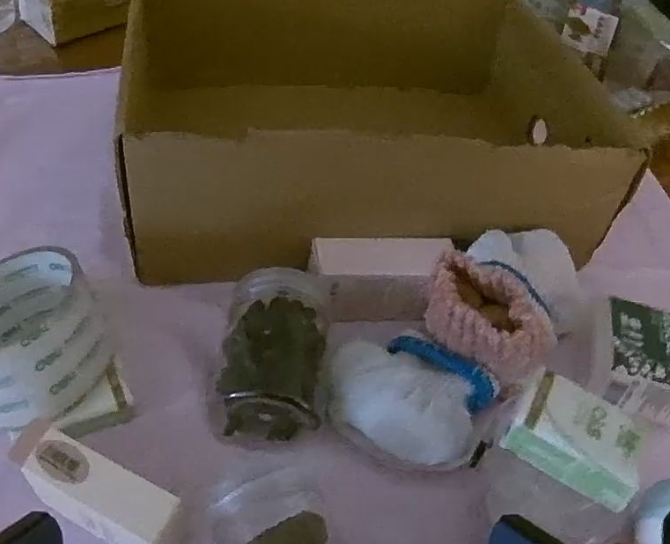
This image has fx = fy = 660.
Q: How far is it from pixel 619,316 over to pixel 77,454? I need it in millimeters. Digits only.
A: 280
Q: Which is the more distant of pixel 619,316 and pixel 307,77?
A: pixel 307,77
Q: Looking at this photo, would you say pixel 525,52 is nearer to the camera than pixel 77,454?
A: no
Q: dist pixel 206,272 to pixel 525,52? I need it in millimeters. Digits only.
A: 291
